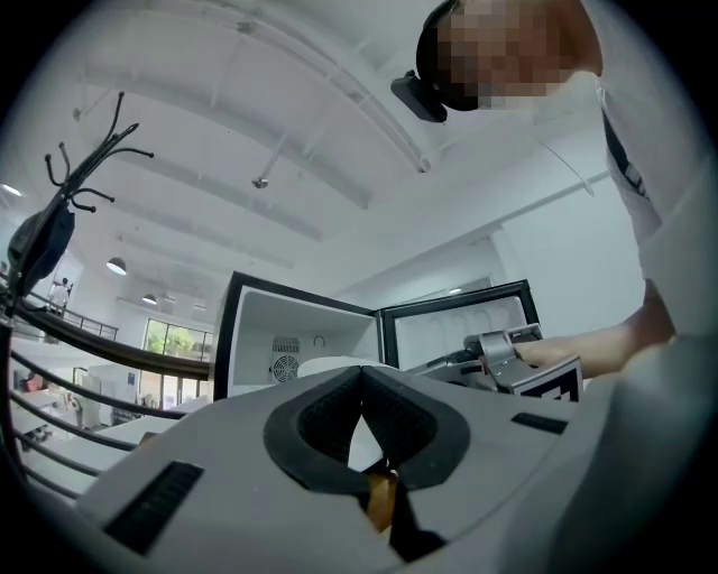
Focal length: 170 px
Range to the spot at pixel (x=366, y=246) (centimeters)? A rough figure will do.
314 cm
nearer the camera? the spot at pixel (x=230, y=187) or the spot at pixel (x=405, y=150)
the spot at pixel (x=405, y=150)
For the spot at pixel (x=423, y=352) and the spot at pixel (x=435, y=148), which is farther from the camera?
the spot at pixel (x=435, y=148)
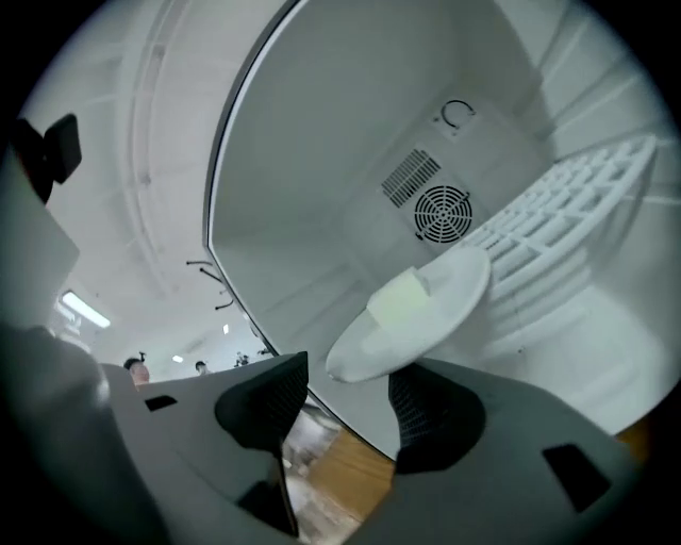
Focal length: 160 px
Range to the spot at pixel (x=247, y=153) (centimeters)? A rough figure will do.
12 cm
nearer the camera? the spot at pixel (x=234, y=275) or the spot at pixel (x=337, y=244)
the spot at pixel (x=234, y=275)
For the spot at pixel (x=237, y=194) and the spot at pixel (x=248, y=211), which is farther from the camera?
the spot at pixel (x=248, y=211)
